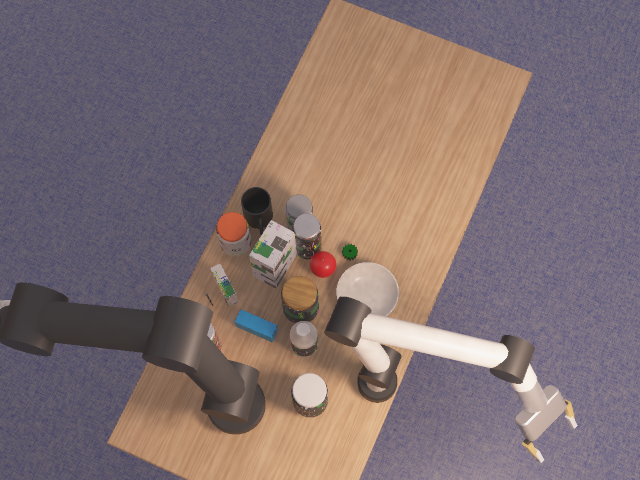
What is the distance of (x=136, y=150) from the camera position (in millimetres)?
3632

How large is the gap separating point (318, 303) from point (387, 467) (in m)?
0.90

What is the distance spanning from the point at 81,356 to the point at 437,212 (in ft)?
4.25

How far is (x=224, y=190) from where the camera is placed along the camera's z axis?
3.58 metres

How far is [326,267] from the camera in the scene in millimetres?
2617

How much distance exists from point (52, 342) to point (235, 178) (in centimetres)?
158.2

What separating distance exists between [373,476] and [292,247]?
0.99 metres

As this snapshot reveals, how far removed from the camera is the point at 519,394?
228.4 centimetres

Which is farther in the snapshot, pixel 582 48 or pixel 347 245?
pixel 582 48

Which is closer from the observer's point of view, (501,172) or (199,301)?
(199,301)

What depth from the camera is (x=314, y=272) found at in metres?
2.63

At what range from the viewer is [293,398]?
8.098 feet

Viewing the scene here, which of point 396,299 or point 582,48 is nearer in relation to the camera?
point 396,299

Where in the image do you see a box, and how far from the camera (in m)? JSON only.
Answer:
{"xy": [224, 285], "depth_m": 2.584}

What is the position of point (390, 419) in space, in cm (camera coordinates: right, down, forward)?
(21.0, 53.5, 333.5)

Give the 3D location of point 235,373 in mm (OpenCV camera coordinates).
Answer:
(-173, 274, 2293)

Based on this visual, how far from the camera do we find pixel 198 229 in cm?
354.0

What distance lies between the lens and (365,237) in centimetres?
269.9
